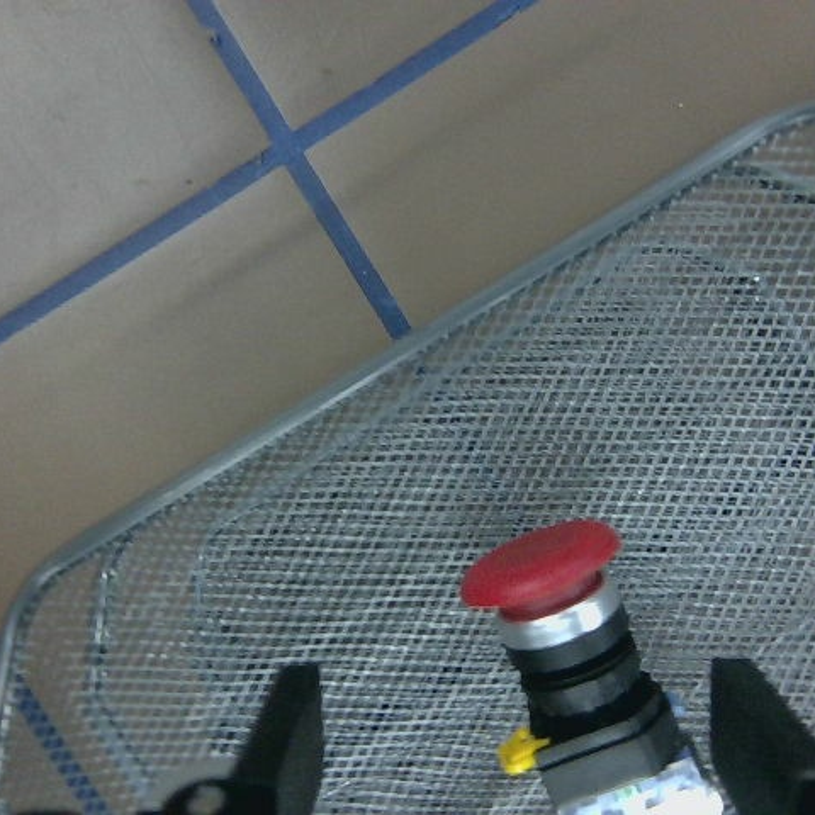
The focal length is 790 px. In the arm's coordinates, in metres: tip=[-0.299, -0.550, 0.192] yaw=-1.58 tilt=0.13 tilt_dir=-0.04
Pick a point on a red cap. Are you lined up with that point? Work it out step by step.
Red cap: at (540, 573)
Going straight down, the gripper lands at: (493, 597)
Offset right in the image ~ 0.014 m
Offset up in the image ~ 0.008 m
Image right, in the arm's axes = (cos(yaw), sin(yaw)) = (cos(-1.58), sin(-1.58)) = (-0.009, -1.000)
Image up, in the arm's axes = (-sin(yaw), cos(yaw)) = (1.000, -0.009)
Move = offset right * image right + offset up * image up = 0.014 * (-0.009, -1.000) + 0.008 * (1.000, -0.009) = (0.008, -0.014) m
Goal = tip + move = (-0.299, -0.550) + (0.008, -0.014) = (-0.291, -0.564) m
Distance to move = sqrt(0.008**2 + (-0.014)**2) = 0.016 m
Lined up (within 0.02 m)? 0.016 < 0.02, so yes
